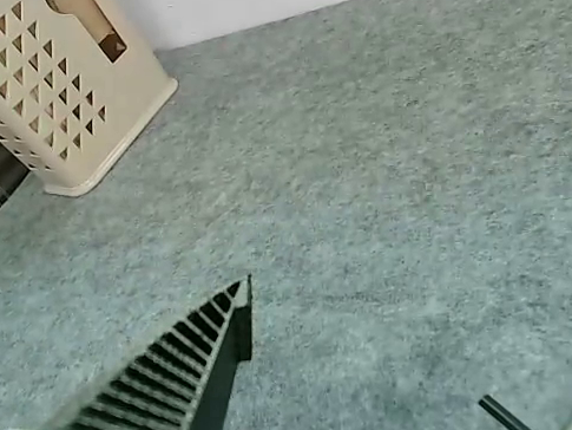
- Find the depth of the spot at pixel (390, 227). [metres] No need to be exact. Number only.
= 0.25
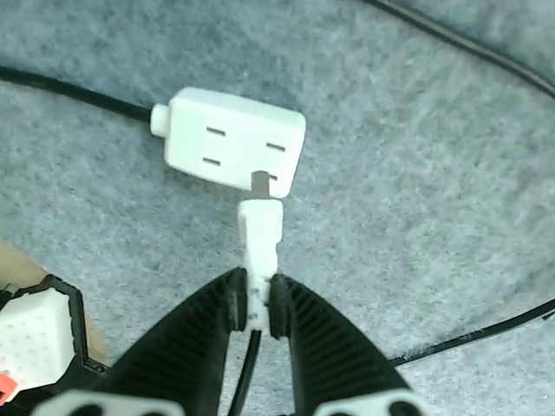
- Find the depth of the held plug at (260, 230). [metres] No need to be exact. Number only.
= 0.13
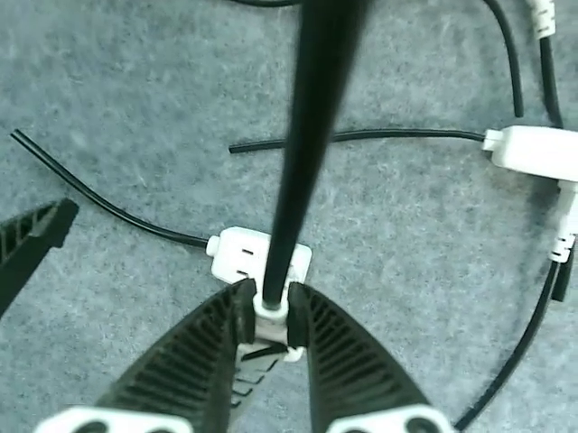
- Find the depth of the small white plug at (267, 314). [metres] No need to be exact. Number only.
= 0.12
